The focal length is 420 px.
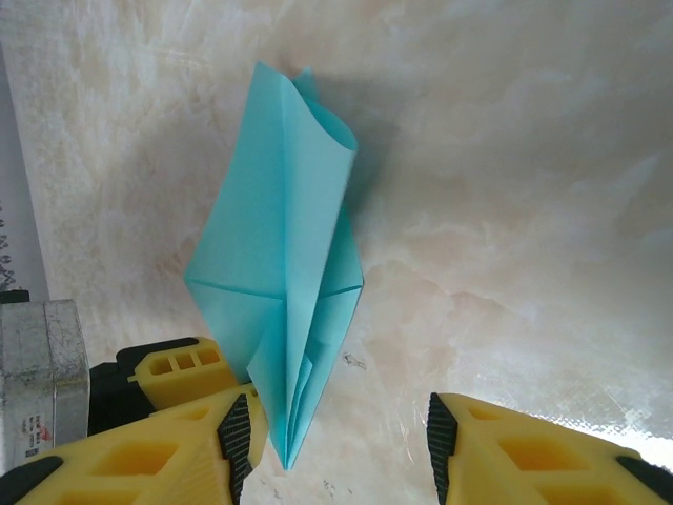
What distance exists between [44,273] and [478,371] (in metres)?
0.775

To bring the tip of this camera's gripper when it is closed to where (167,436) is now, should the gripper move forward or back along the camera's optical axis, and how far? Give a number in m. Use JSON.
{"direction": "back", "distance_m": 0.022}

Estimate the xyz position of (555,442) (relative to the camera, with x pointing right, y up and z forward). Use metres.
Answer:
(0.037, -0.031, 0.068)

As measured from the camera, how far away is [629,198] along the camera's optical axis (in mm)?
110

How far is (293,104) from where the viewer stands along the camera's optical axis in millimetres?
175

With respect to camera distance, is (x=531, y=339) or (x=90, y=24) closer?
(x=531, y=339)

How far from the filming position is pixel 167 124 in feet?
0.948

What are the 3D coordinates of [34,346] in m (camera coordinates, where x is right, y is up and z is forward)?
(-0.092, -0.027, 0.125)

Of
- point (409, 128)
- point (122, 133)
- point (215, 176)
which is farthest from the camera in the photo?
point (122, 133)

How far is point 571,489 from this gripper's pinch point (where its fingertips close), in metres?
0.048

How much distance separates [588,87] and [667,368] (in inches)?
3.10

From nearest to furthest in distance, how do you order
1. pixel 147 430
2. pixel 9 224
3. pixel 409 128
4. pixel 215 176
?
pixel 147 430 → pixel 409 128 → pixel 215 176 → pixel 9 224

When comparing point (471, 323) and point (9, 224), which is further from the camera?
point (9, 224)

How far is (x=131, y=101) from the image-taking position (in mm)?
328

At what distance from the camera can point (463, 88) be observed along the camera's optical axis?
13.7 centimetres

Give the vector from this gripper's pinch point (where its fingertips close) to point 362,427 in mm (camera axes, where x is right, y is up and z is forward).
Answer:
(11, -45, 101)

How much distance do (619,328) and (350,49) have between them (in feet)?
0.455

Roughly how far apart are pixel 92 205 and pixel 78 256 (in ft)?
0.337

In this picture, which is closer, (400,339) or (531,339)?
(531,339)

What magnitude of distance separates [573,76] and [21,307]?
0.604 feet

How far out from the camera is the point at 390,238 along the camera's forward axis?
0.167 m

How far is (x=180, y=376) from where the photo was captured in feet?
0.641

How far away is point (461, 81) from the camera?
13.7 centimetres

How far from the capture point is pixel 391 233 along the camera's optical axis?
166 mm

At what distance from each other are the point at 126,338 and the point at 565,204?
0.422 metres

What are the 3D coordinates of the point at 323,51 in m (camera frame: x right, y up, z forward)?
(-0.006, 0.089, 0.179)

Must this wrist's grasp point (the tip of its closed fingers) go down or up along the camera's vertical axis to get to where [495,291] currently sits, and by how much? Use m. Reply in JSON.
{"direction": "up", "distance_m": 0.024}
